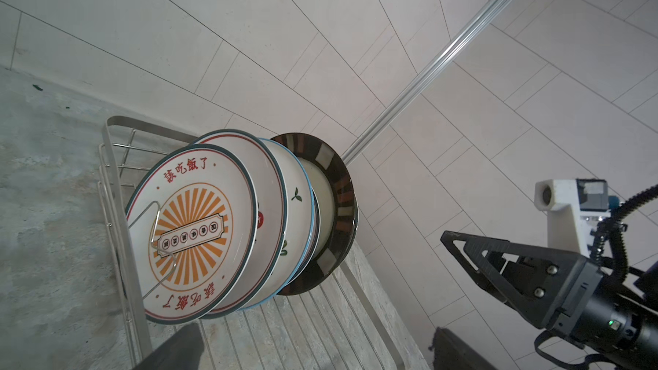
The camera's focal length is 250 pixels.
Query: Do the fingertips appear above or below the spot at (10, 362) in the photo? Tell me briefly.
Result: In the photo, the fingertips are above the spot at (10, 362).
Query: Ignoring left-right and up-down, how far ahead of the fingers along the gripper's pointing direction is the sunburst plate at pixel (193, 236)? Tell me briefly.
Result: 16.2 cm.
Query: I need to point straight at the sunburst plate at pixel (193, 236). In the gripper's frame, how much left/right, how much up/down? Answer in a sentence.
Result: Move the gripper 13.1 cm to the left and 6.9 cm down.
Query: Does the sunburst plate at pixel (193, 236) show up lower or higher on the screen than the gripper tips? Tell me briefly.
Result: In the photo, the sunburst plate at pixel (193, 236) appears higher than the gripper tips.
